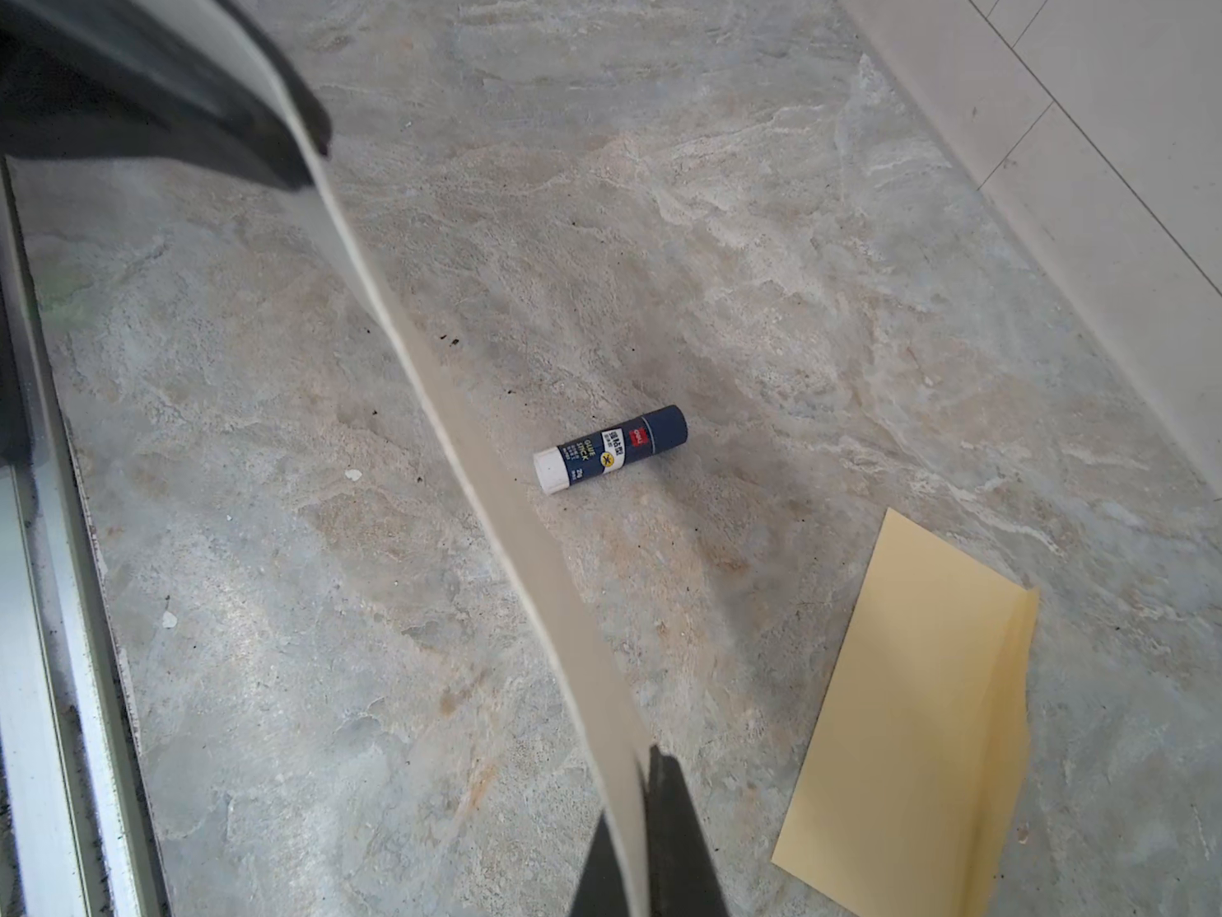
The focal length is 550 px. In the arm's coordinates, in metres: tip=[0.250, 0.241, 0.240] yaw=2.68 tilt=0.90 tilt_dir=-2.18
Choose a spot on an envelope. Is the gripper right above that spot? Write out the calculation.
Envelope: pixel (921, 715)
Going straight down, the gripper lands at: (561, 762)
Error right in the image ≈ 0.218 m
Error up in the image ≈ 0.021 m
Image right, in the arm's axes = (cos(yaw), sin(yaw)) = (cos(2.68), sin(2.68)) = (-0.895, 0.445)
Image up, in the arm's axes = (-sin(yaw), cos(yaw)) = (-0.445, -0.895)
Move = error right · image right + error up · image up = 0.218 · (-0.895, 0.445) + 0.021 · (-0.445, -0.895) = (-0.204, 0.078) m
Goal = tip + move = (0.250, 0.241) + (-0.204, 0.078) = (0.046, 0.319) m
Length of the move = √((-0.204)² + 0.078²) = 0.218 m
Lined up (within 0.02 m)? 0.218 ≥ 0.02, so no
